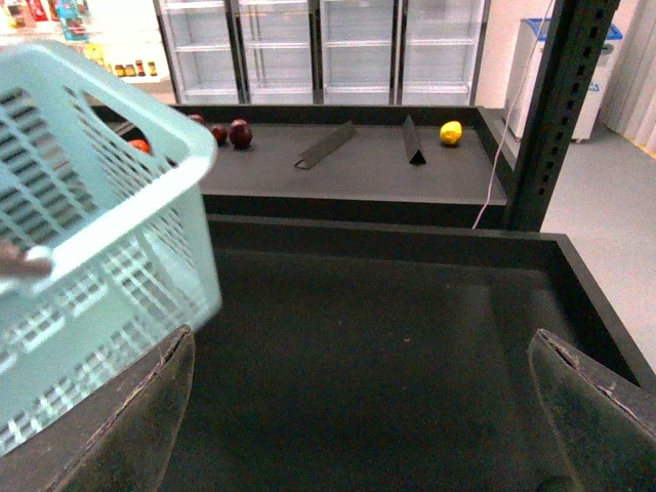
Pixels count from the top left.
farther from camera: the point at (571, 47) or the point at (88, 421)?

The point at (571, 47)

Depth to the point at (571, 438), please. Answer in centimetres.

Approximately 8.4 centimetres

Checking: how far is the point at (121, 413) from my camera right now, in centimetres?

Approximately 6.9 centimetres

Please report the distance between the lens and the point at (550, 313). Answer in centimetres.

Approximately 68.1 centimetres

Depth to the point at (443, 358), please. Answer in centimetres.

Approximately 60.8 centimetres

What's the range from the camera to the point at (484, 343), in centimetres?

Approximately 62.9 centimetres

